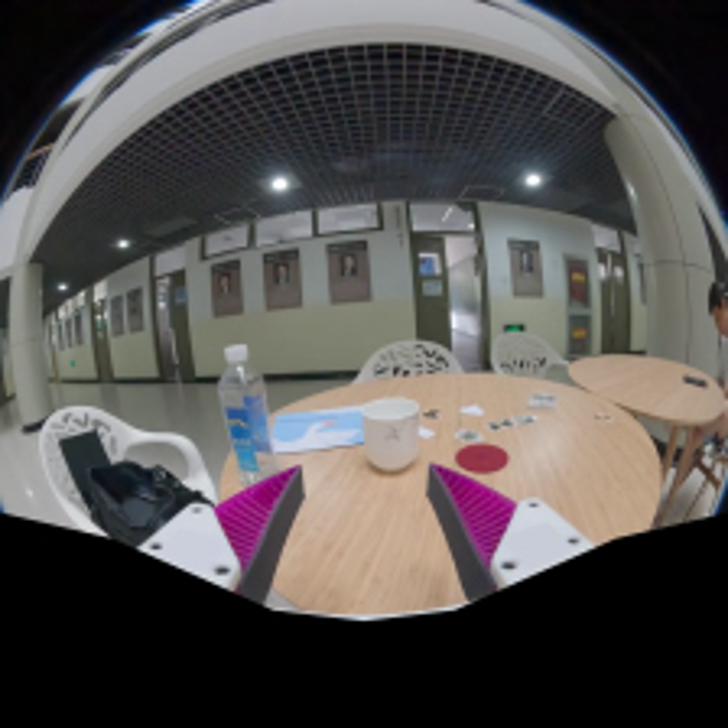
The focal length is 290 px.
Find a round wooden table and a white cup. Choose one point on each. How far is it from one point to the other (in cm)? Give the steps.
Round wooden table: at (375, 521), depth ≈ 30.6 cm
White cup: at (394, 433), depth ≈ 39.0 cm
Difference across the image ≈ 9.7 cm
Depth difference = 39.0 - 30.6 = 8.4 cm
Total distance = sqrt(difference across the image^2 + depth difference^2) = sqrt(9.7^2 + 8.4^2) = 12.8 cm
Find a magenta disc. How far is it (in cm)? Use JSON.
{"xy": [482, 459], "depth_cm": 41.9}
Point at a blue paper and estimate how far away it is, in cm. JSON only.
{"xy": [320, 427], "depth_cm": 61.0}
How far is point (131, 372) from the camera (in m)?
4.595
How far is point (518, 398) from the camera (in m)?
0.677
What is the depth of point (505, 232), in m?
3.703
